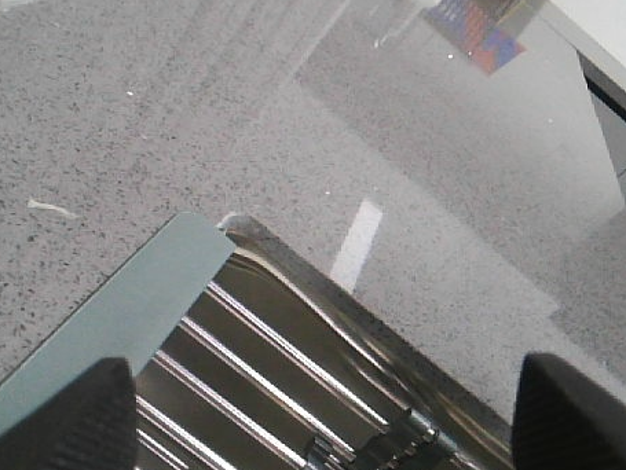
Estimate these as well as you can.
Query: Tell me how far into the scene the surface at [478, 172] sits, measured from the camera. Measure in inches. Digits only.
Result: 28.4
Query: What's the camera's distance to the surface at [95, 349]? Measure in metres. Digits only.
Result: 0.285
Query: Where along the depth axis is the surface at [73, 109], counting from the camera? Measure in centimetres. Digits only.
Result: 38.4
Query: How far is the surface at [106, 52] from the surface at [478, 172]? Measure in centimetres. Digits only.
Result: 41.8
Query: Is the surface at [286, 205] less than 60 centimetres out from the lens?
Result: yes
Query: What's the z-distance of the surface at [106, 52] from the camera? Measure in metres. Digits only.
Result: 0.441
